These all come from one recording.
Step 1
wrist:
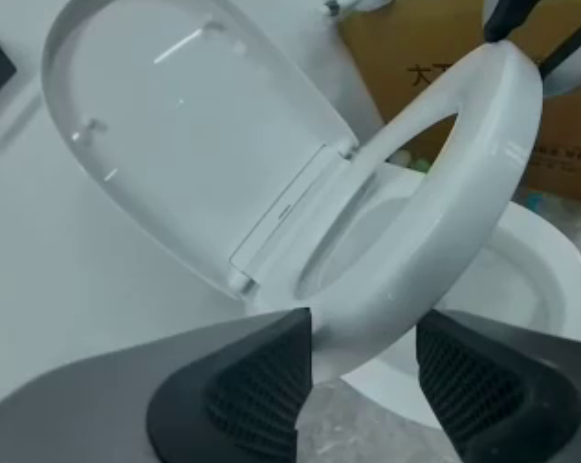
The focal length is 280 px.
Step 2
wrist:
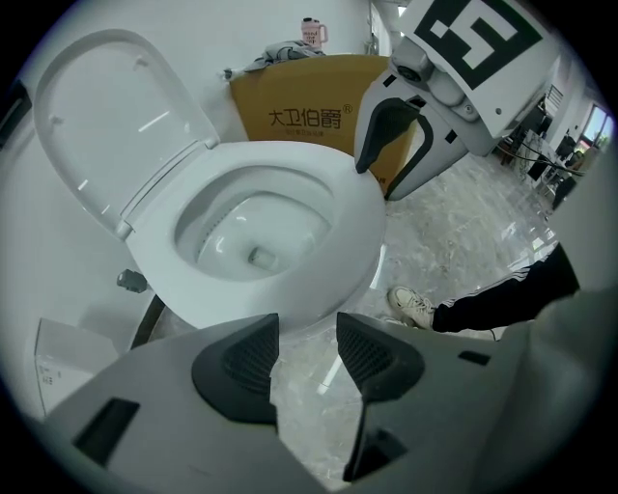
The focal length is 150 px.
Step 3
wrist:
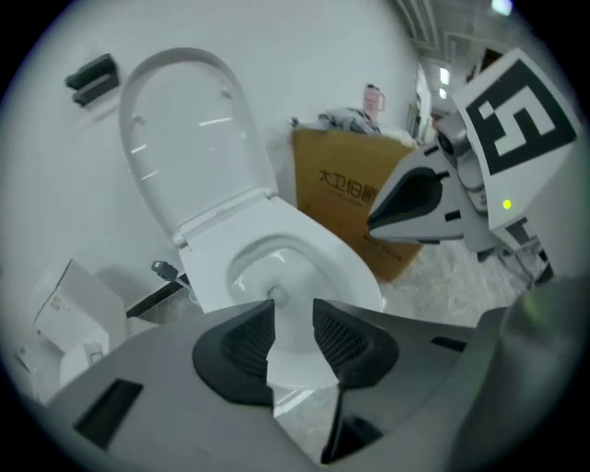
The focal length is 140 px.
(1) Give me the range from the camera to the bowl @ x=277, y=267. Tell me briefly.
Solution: In this image, the depth of the bowl @ x=277, y=267 is roughly 49.0 centimeters.
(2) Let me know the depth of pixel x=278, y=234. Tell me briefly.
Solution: From where the picture was taken, pixel x=278, y=234 is about 40.1 centimeters away.
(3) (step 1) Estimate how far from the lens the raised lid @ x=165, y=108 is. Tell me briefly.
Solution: Relative to the camera, the raised lid @ x=165, y=108 sits at a depth of 42.5 centimeters.
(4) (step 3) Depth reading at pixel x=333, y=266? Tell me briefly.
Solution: Pixel x=333, y=266 lies at roughly 34.4 centimeters from the camera.
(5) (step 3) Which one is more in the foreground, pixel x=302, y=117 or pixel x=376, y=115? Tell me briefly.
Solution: Between pixel x=302, y=117 and pixel x=376, y=115, the one more in the foreground is pixel x=376, y=115.
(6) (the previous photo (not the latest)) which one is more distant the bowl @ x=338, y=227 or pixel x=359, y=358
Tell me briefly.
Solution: Of the bowl @ x=338, y=227 and pixel x=359, y=358, the camera is farther from the bowl @ x=338, y=227.
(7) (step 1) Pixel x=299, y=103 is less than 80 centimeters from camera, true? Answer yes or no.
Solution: yes
